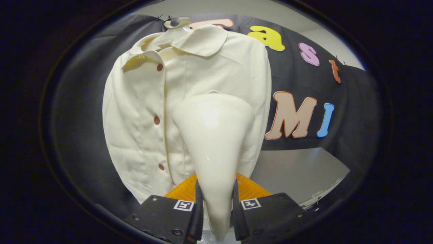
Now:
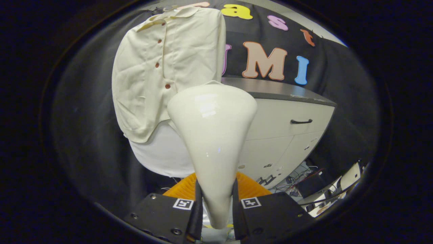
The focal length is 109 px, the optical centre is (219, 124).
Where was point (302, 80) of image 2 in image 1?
[324, 131]
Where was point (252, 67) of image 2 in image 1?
[278, 127]
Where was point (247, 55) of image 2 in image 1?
[275, 112]
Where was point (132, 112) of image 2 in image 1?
[142, 190]
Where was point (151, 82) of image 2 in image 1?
[160, 181]
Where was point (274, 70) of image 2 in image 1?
[299, 127]
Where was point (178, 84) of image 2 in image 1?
hidden
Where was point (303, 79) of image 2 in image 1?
[324, 131]
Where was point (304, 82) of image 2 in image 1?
[325, 133]
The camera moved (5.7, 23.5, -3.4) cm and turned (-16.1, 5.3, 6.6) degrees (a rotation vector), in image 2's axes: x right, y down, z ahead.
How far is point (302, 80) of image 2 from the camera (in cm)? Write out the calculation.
In image 1: (324, 131)
Lens distortion: too large to triangulate
Depth by eye ≈ 61.7 cm
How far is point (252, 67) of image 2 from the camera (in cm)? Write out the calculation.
In image 1: (278, 127)
Lens distortion: too large to triangulate
Depth by eye ≈ 57.3 cm
